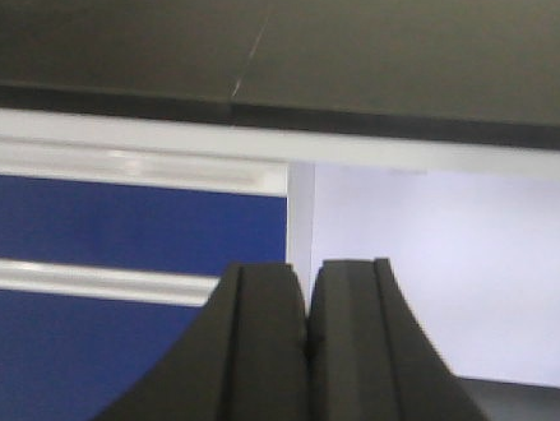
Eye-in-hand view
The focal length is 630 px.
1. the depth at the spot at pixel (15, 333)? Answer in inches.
around 28.8 inches
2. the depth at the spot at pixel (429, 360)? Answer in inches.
around 3.5 inches
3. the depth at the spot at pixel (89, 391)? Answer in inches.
around 30.3 inches
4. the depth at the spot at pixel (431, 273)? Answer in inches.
around 41.0 inches
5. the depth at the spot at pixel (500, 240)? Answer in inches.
around 38.5 inches
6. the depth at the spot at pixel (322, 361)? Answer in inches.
around 3.7 inches
